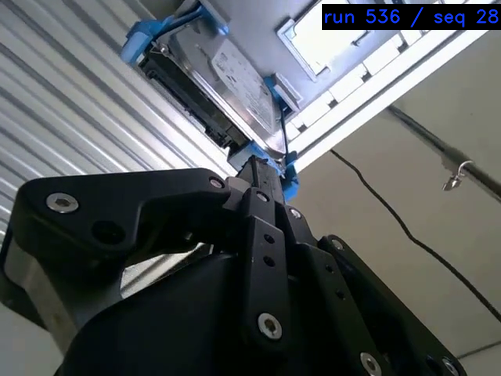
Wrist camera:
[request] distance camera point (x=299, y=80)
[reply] I'd say 29 cm.
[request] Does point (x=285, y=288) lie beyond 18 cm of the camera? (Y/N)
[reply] N
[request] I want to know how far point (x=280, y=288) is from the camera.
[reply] I'd say 8 cm.
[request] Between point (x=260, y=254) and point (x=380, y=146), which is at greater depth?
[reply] Point (x=380, y=146), I'd say.
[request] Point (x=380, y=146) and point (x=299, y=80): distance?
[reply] It comes to 102 cm.
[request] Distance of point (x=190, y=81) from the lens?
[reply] Looks like 16 cm.
